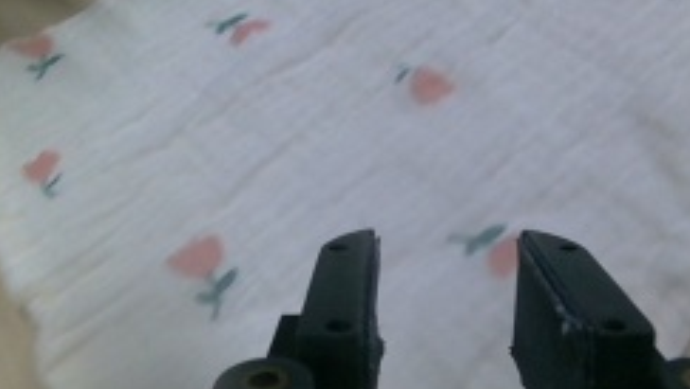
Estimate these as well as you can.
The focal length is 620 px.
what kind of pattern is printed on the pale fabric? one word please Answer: floral
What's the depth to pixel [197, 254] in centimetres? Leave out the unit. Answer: 19.9
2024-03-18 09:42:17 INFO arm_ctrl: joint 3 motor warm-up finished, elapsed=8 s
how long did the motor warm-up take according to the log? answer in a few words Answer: 8 s
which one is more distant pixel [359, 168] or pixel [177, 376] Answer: pixel [359, 168]
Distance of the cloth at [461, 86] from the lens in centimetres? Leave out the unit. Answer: 21.8
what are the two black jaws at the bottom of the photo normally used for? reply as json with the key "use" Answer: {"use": "gripping and picking up objects"}
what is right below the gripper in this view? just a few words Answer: a white cloth
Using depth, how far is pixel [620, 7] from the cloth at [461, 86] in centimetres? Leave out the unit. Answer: 6.8
